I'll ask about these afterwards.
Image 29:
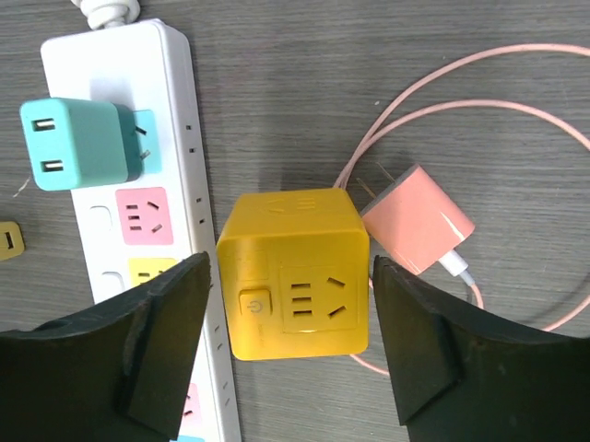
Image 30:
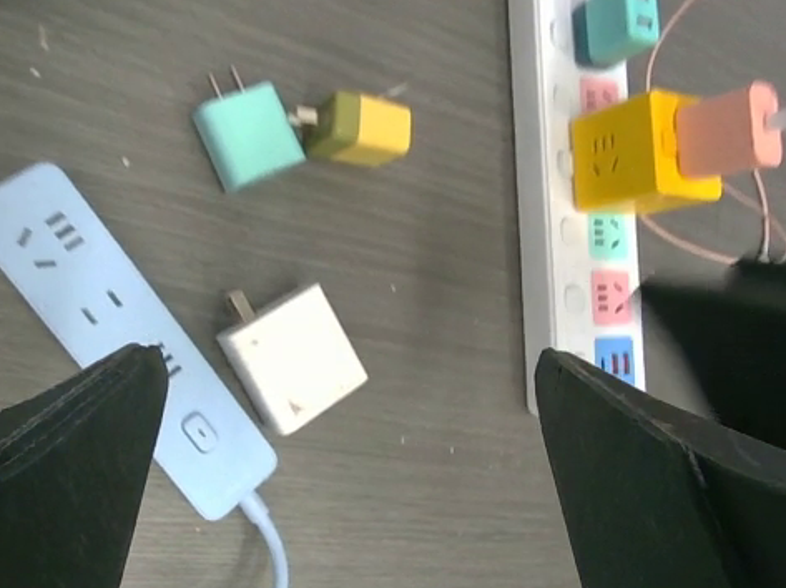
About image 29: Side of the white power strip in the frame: left.
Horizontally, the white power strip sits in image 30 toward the left.
